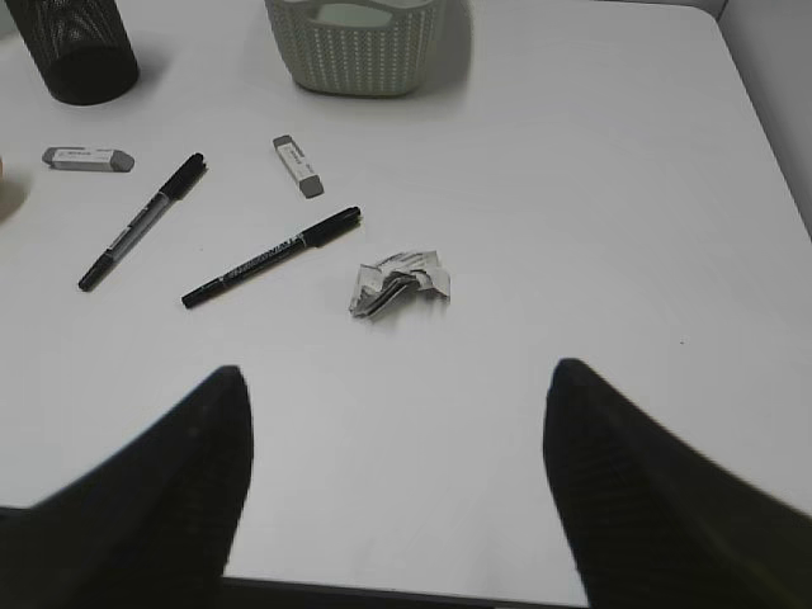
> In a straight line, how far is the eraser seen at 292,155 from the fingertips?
39.9 centimetres.
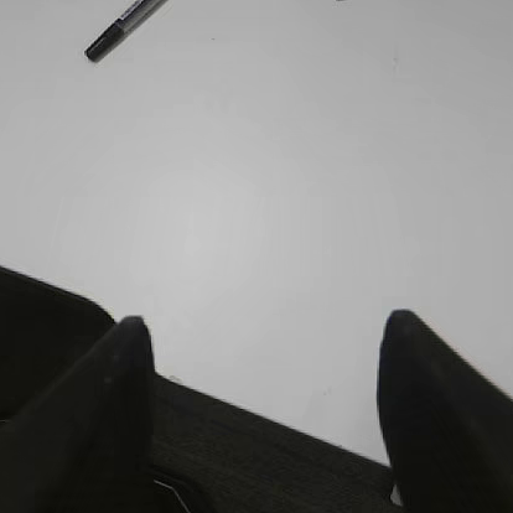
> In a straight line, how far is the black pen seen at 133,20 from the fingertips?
32.9 centimetres.
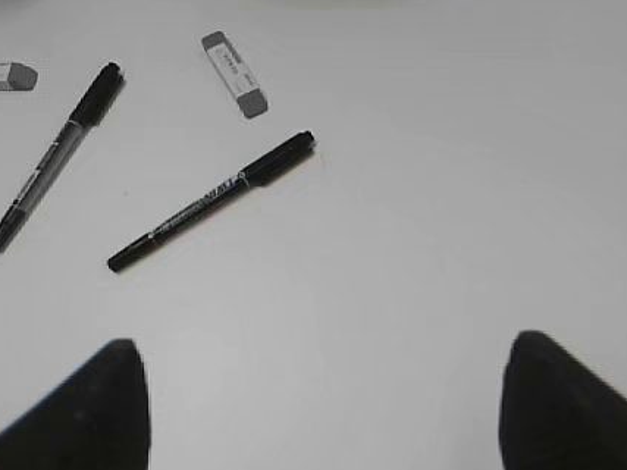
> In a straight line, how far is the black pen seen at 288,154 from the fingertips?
31.2 centimetres.
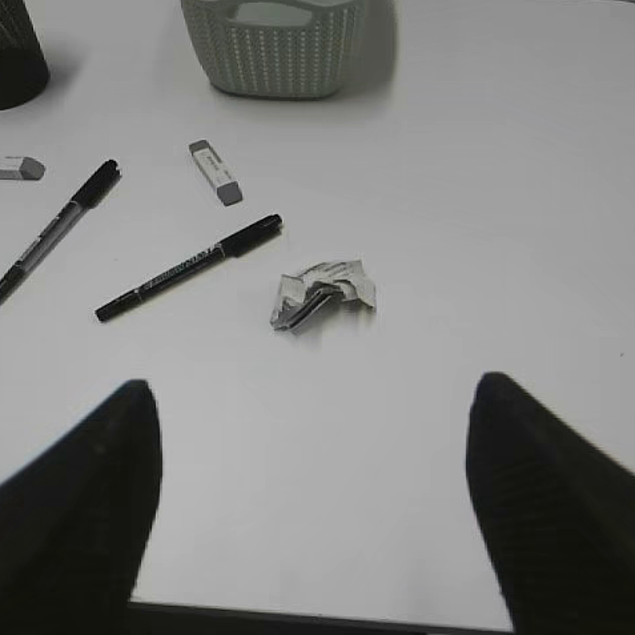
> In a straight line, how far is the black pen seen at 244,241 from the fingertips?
33.3 centimetres.
